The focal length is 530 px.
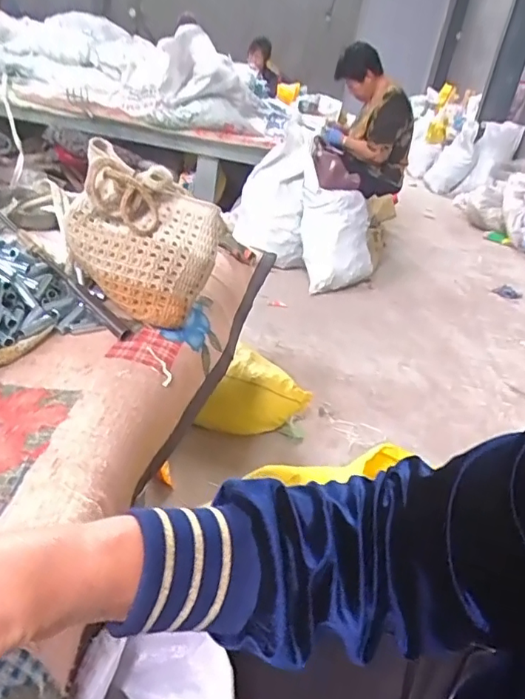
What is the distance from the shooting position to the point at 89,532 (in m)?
0.248

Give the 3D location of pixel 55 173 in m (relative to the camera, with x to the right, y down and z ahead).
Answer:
(-0.932, -0.792, 2.396)

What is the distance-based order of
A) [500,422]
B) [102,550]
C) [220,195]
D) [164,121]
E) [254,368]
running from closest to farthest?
[102,550] → [254,368] → [500,422] → [164,121] → [220,195]

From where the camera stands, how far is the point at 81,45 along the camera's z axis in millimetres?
2433

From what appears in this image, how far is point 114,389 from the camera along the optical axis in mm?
515

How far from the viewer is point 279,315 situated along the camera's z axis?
201.4 centimetres

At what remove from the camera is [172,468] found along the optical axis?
117.0 centimetres

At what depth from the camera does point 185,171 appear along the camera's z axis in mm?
2553

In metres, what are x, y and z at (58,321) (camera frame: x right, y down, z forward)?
(-0.235, -0.032, 0.614)

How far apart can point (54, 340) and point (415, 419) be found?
1239 mm

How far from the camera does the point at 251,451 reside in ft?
4.240

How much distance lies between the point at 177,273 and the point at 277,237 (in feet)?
5.399

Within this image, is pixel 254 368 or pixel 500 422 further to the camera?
pixel 500 422

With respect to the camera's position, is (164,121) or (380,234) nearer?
(164,121)

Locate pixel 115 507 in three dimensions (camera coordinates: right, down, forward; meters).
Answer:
(-0.116, 0.125, 0.421)

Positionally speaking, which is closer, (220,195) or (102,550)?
(102,550)

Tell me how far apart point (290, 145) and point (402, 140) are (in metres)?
0.622

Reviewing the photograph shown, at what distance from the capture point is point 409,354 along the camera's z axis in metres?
1.837

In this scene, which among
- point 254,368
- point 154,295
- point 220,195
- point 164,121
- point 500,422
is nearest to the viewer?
point 154,295

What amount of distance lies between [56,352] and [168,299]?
0.462 feet

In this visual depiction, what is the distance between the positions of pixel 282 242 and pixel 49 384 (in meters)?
1.818

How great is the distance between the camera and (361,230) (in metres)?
2.206

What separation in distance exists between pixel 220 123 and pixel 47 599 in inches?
87.99
